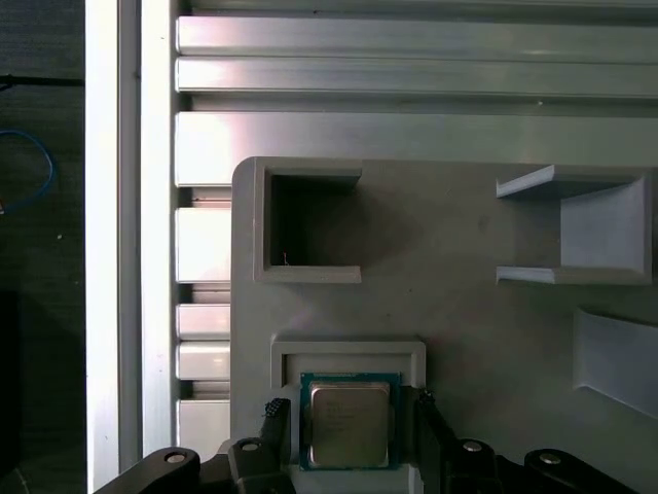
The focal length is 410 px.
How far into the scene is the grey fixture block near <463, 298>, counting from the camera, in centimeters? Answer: Close to 16.6 centimeters.
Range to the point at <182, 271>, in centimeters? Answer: It's 17.0 centimeters away.
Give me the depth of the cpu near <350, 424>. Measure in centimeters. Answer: Looks like 15.0 centimeters.
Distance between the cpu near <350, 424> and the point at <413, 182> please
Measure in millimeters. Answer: About 97 millimeters apart.
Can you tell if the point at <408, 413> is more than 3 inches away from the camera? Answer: Yes.
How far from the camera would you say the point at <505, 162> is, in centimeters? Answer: 17.2 centimeters, roughly.
